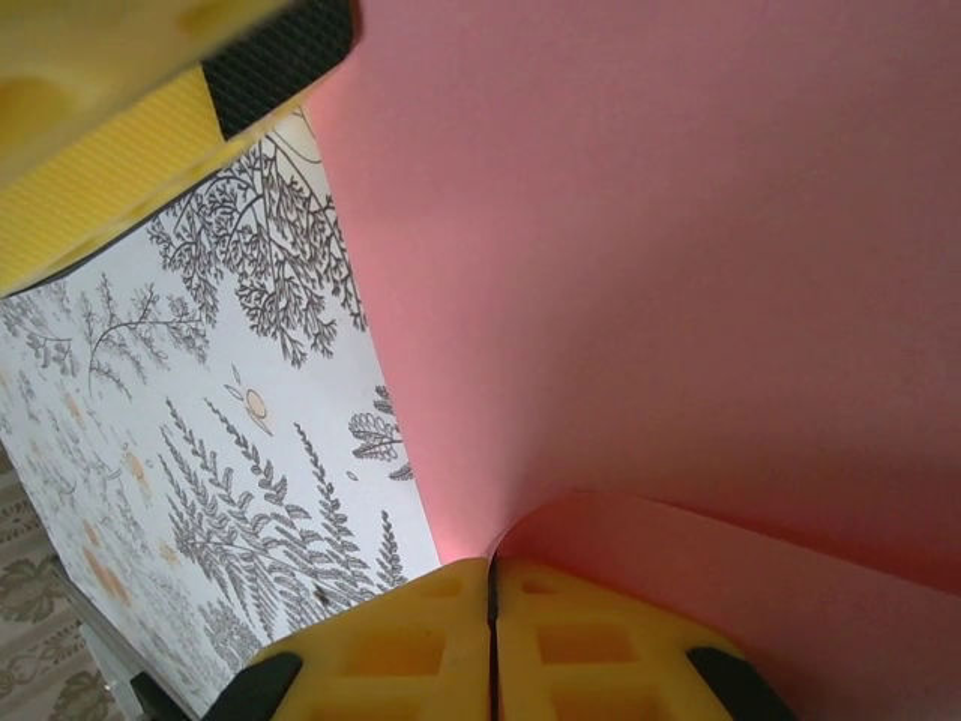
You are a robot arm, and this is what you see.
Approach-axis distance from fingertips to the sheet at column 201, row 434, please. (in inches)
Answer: About 2.9 in.
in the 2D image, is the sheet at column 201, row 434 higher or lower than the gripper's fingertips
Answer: The sheet at column 201, row 434 is higher in the 2D image.
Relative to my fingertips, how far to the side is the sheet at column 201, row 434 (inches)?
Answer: Roughly 3.2 in to the left.
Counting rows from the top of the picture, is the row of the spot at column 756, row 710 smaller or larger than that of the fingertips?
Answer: The row number is larger for the spot at column 756, row 710.
